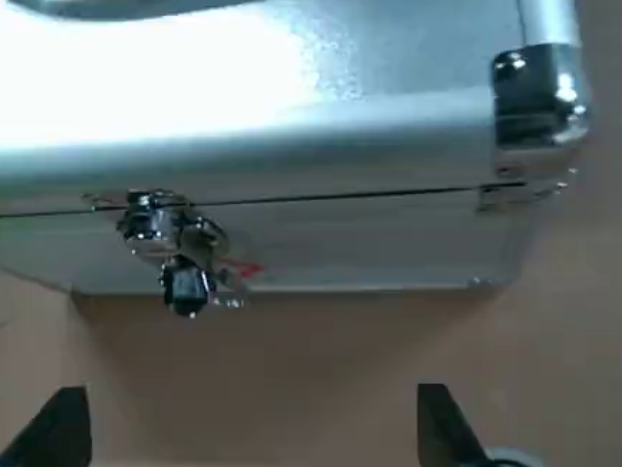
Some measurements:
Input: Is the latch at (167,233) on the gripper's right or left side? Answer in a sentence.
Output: In the photo, the latch at (167,233) is found to the left of the gripper.
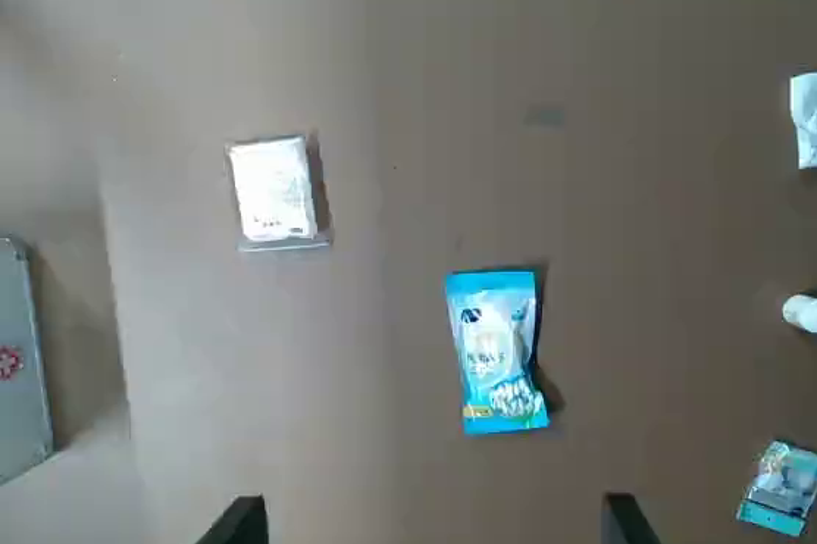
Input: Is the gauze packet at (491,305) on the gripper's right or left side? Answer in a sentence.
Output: In the photo, the gauze packet at (491,305) is found to the right of the gripper.
